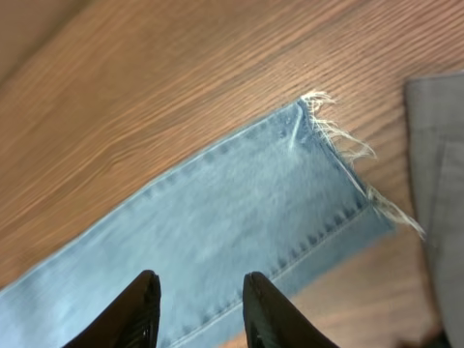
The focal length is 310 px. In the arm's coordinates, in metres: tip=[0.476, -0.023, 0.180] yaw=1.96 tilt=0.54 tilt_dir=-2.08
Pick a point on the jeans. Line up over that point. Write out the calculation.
Jeans: at (262, 208)
Where the gripper would land: (276, 210)
Gap right in the picture ≈ -0.012 m
Gap up in the picture ≈ 0.002 m
Picture right, in the arm's axes = (cos(yaw), sin(yaw)) = (cos(1.96), sin(1.96)) = (-0.379, 0.925)
Picture up, in the arm's axes = (-sin(yaw), cos(yaw)) = (-0.925, -0.379)
Move = gap right * picture right + gap up * picture up = -0.012 * (-0.379, 0.925) + 0.002 * (-0.925, -0.379) = (0.003, -0.012) m
New position = tip + move = (0.476, -0.023) + (0.003, -0.012) = (0.479, -0.035) m
Length of the move = sqrt(0.003^2 + (-0.012)^2) = 0.012 m
Already lined up (within 0.02 m)? 0.012 < 0.02, so yes
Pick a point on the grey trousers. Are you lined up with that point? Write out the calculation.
Grey trousers: at (459, 102)
Where the gripper would land: (276, 210)
Gap right in the picture ≈ 0.123 m
Gap up in the picture ≈ 0.081 m
Picture right, in the arm's axes = (cos(yaw), sin(yaw)) = (cos(1.96), sin(1.96)) = (-0.379, 0.925)
Picture up, in the arm's axes = (-sin(yaw), cos(yaw)) = (-0.925, -0.379)
Move = gap right * picture right + gap up * picture up = 0.123 * (-0.379, 0.925) + 0.081 * (-0.925, -0.379) = (-0.122, 0.083) m
New position = tip + move = (0.476, -0.023) + (-0.122, 0.083) = (0.354, 0.060) m
Length of the move = sqrt((-0.122)^2 + 0.083^2) = 0.148 m
Lined up (within 0.02 m)? 0.148 >= 0.02, so no
